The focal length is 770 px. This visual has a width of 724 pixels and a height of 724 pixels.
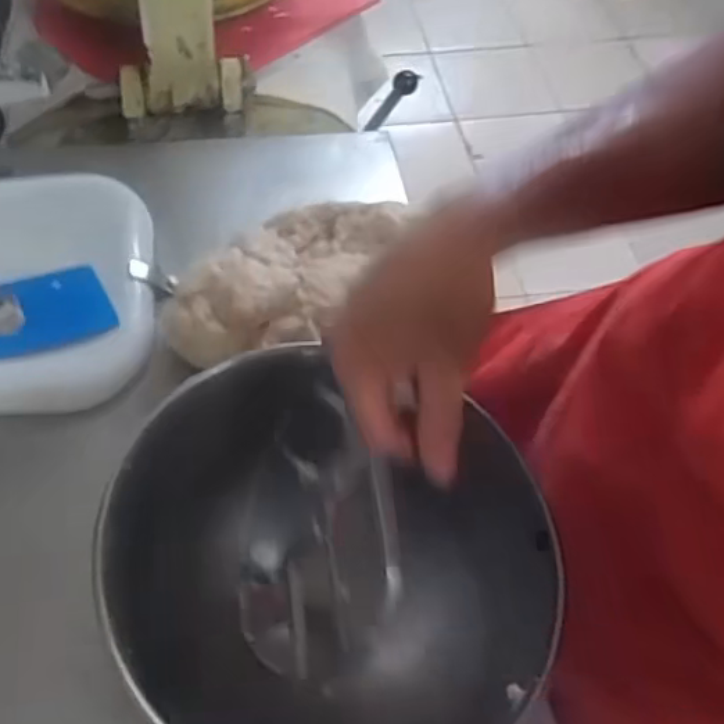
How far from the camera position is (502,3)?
7.610 ft

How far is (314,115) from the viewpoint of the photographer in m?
1.02

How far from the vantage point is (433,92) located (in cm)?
209.7

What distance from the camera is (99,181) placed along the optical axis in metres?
0.77

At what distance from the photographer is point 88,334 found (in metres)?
0.68

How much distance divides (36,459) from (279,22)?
69.8 centimetres

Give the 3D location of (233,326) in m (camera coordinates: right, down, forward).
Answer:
(-0.113, -0.034, 0.651)

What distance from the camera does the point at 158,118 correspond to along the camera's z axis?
2.956 feet

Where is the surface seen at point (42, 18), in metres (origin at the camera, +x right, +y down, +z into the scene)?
(-0.443, -0.478, 0.965)

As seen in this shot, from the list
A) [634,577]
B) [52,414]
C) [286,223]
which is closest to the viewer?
[634,577]

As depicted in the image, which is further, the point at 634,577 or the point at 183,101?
the point at 183,101

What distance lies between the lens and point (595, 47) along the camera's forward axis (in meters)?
2.25

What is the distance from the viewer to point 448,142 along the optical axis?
2.01 metres

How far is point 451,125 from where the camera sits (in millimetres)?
2040

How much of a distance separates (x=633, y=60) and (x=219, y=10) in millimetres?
1696

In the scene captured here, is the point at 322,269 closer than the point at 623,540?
No

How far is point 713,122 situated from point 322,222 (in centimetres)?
38.5

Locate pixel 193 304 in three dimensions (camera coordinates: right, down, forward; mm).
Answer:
(-150, -54, 657)

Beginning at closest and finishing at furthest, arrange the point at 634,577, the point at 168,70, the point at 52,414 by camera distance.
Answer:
the point at 634,577, the point at 52,414, the point at 168,70

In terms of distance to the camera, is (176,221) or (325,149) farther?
(325,149)

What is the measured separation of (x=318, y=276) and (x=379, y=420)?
30.0 cm

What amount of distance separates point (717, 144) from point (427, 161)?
1.59 meters

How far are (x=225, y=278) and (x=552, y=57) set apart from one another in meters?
1.90
